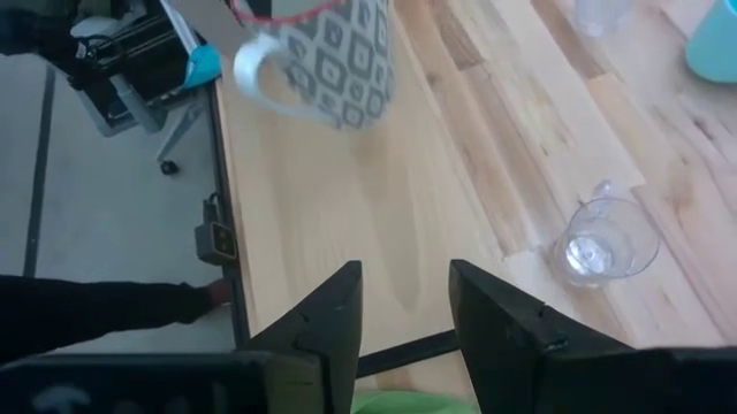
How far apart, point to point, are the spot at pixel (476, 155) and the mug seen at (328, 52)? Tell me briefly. Estimated: 30.5 centimeters.
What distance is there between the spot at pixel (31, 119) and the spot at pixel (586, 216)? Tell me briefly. Roughly 276.4 centimeters.
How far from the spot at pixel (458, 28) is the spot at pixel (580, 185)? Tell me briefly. Somewhere around 28.8 centimeters.
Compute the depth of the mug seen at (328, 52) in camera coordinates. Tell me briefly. 20.8 centimeters from the camera.
